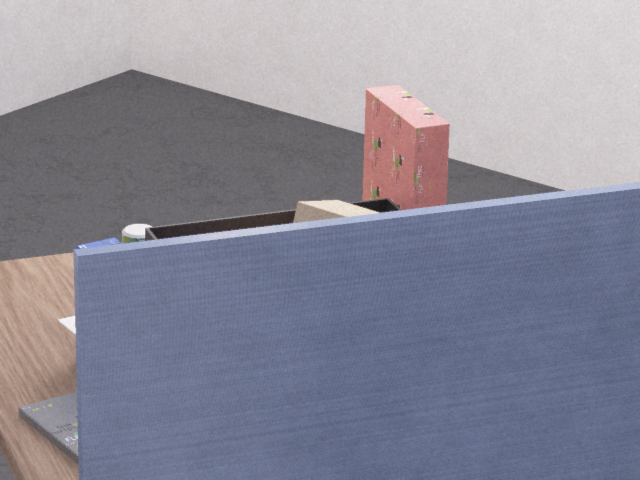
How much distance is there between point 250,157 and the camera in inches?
246.96

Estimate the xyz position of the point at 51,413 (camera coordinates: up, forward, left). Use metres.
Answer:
(-0.245, 3.238, 0.380)

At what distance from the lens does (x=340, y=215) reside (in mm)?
3346

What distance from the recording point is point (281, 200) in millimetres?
5982

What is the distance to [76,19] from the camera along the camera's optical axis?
670.4 cm

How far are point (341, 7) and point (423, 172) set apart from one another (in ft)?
9.49

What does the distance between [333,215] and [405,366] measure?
1.970ft

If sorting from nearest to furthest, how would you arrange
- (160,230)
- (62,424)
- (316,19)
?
(62,424) → (160,230) → (316,19)

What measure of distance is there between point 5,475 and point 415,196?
54.91 inches

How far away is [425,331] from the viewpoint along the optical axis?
277.9cm

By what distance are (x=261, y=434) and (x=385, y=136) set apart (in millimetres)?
972

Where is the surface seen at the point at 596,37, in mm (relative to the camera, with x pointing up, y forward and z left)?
(521, 5885, -711)

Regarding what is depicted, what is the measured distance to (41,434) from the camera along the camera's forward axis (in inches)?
126.26

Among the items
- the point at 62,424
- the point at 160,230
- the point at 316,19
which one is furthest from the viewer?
the point at 316,19

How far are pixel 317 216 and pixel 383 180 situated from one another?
31.4 centimetres

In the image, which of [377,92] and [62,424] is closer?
[62,424]

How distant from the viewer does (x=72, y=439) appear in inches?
124.65

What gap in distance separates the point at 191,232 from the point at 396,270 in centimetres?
81.8

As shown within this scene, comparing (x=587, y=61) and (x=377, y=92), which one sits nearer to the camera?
(x=377, y=92)

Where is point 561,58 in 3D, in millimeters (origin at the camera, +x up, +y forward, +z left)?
(474, 5972, -630)

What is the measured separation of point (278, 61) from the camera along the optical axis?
658.3 cm

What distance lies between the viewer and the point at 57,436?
317.3 centimetres

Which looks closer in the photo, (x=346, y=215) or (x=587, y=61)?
(x=346, y=215)
